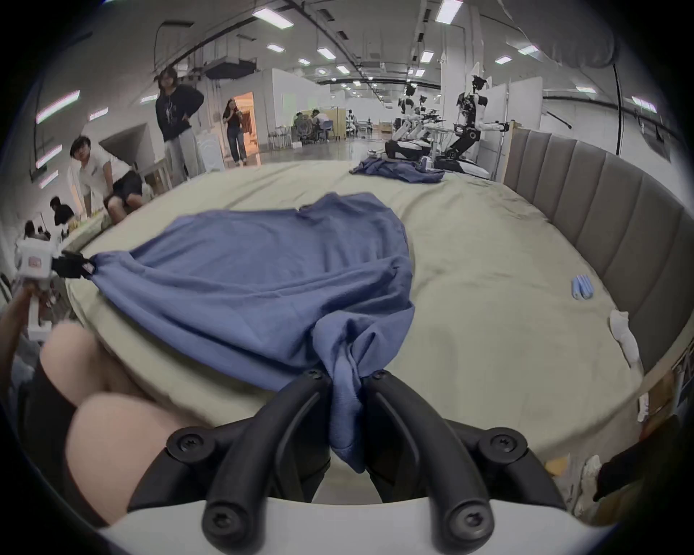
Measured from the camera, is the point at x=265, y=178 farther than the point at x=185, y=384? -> Yep.
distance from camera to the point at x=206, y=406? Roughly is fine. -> 139 mm.
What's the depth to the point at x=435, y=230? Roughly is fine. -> Looks like 389 mm.
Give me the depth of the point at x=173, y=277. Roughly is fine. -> 213 mm from the camera.
